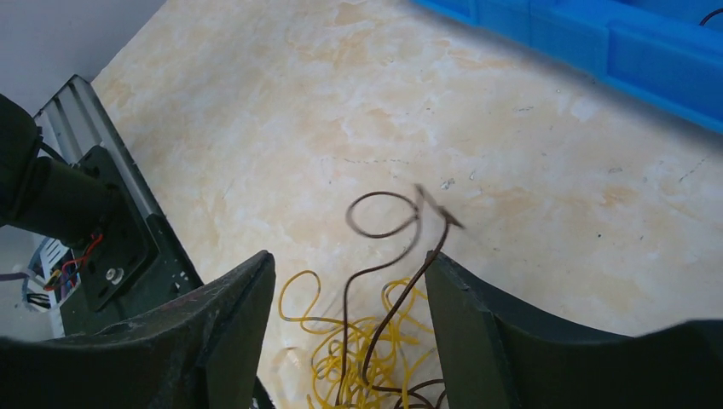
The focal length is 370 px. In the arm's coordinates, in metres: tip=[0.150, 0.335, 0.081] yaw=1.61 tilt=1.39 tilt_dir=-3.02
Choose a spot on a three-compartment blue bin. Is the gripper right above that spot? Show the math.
Three-compartment blue bin: at (636, 42)
Spot straight below the gripper: (405, 299)
Offset right in the image ≈ 0.126 m
Offset up in the image ≈ 0.083 m
Image right, in the arm's axes = (cos(yaw), sin(yaw)) = (cos(1.61), sin(1.61)) = (-0.039, 0.999)
Image up, in the arm's axes = (-sin(yaw), cos(yaw)) = (-0.999, -0.039)
Move = offset right · image right + offset up · image up = 0.126 · (-0.039, 0.999) + 0.083 · (-0.999, -0.039) = (-0.088, 0.123) m
New position = tip + move = (0.150, 0.335) + (-0.088, 0.123) = (0.062, 0.458) m
Length of the move = √((-0.088)² + 0.123²) = 0.151 m
Lined up (within 0.02 m)? 0.151 ≥ 0.02, so no
